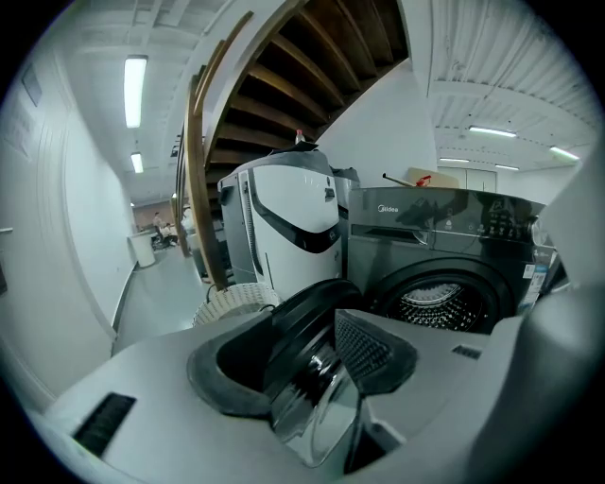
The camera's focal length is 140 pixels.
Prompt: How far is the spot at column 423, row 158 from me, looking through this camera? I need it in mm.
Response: 1119

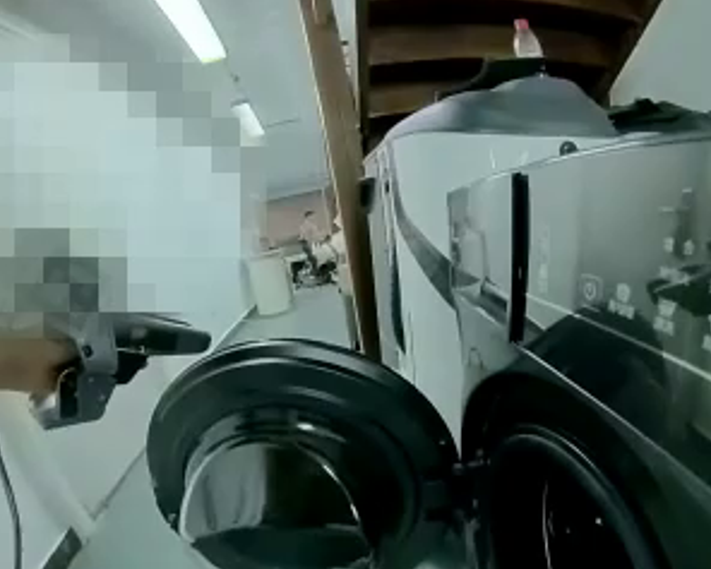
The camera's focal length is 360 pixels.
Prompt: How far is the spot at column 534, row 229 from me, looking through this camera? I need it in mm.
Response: 250

